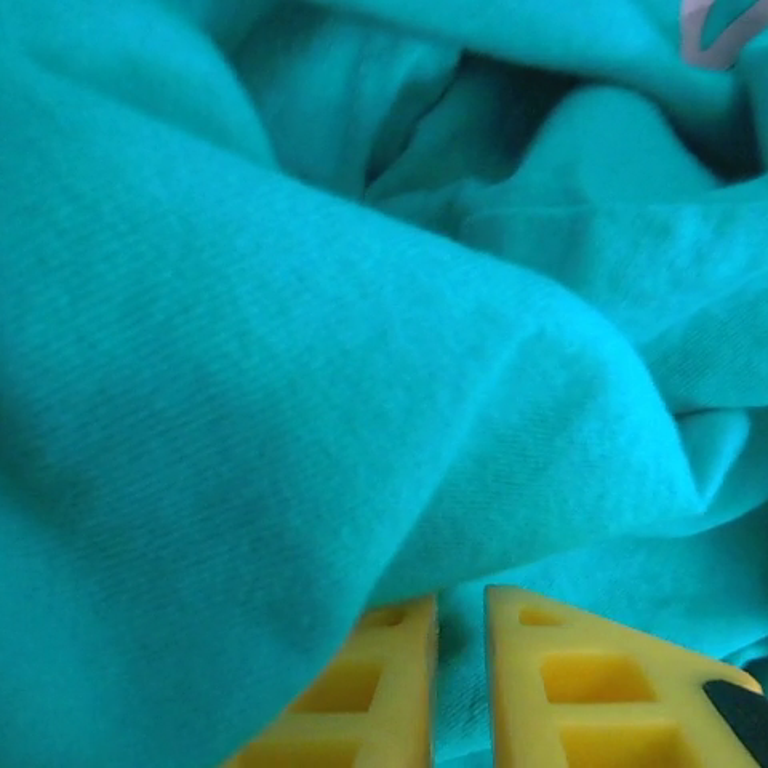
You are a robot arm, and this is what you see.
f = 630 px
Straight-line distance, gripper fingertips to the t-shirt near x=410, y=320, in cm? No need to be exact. 5
